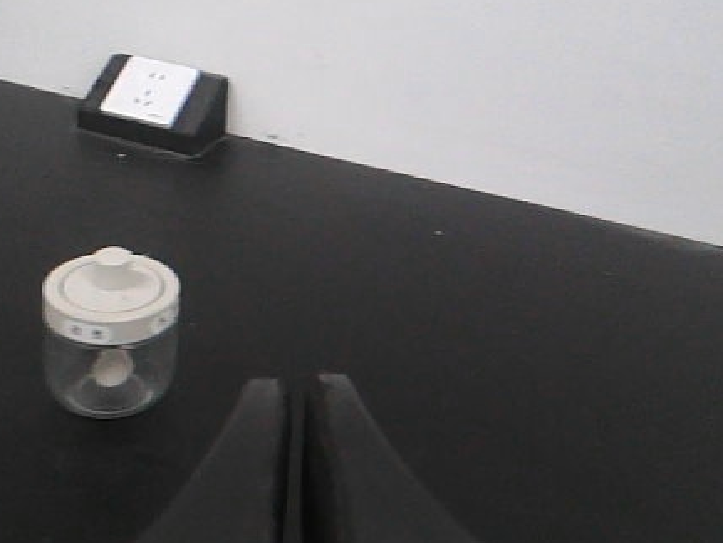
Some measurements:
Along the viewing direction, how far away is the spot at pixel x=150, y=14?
The estimated depth of the spot at pixel x=150, y=14 from the camera is 91.4 centimeters.
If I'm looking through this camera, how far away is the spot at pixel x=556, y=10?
The spot at pixel x=556, y=10 lies at roughly 80.7 centimeters from the camera.
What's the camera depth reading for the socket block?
Seen from the camera, the socket block lies at a depth of 88.4 centimeters.
